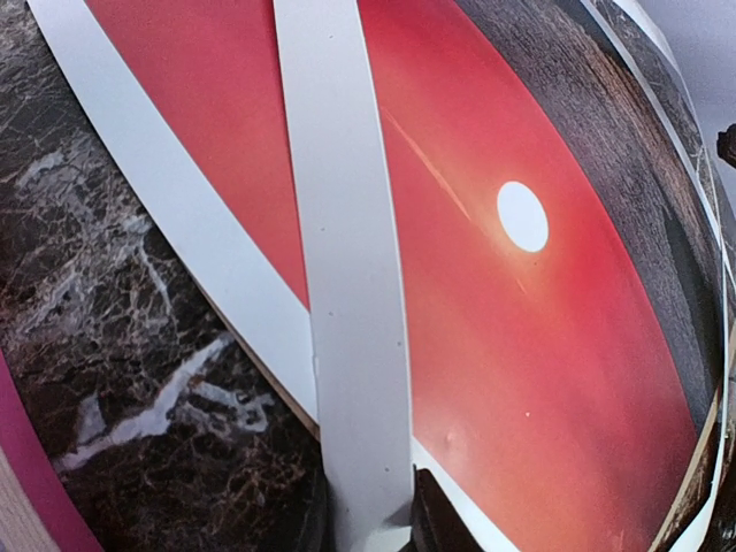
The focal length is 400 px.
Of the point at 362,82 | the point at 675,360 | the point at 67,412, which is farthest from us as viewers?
the point at 675,360

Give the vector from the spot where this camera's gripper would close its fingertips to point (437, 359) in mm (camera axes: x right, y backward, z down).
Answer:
(20, -16, -31)

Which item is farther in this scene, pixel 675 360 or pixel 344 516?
pixel 675 360

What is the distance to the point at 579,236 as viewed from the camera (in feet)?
0.46

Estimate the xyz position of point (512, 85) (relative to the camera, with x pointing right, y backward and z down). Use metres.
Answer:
(0.064, -0.141, -0.079)

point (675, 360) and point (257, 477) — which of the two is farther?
point (675, 360)

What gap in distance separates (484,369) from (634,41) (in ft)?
1.02

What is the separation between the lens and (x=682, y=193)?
19.6 centimetres

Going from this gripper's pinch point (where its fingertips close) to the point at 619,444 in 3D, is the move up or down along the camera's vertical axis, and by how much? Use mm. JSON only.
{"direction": "down", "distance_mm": 19}

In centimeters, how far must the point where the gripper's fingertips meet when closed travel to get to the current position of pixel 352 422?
1.8

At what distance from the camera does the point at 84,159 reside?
0.09m

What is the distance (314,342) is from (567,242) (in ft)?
0.34

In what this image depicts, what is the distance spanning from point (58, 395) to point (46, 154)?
6.4 centimetres

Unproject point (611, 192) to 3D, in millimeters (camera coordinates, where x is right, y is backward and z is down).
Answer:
(119, -156, -40)

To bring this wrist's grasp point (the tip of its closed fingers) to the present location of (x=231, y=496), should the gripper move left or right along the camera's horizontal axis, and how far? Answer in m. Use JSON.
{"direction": "left", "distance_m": 0.035}

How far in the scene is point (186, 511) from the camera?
82 millimetres

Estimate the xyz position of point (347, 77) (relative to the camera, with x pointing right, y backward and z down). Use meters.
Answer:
(-0.003, -0.106, -0.059)

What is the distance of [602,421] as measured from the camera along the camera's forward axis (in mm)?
133

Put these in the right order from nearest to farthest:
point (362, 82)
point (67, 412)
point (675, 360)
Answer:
point (67, 412), point (362, 82), point (675, 360)

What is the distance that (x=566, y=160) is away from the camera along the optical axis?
146mm

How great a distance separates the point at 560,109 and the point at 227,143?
14.4 cm

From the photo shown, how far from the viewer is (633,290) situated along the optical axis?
15.2 centimetres

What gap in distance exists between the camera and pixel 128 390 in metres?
0.08

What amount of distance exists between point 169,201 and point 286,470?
74mm

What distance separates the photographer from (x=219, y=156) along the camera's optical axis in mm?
94

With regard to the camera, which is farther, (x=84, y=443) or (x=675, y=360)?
(x=675, y=360)
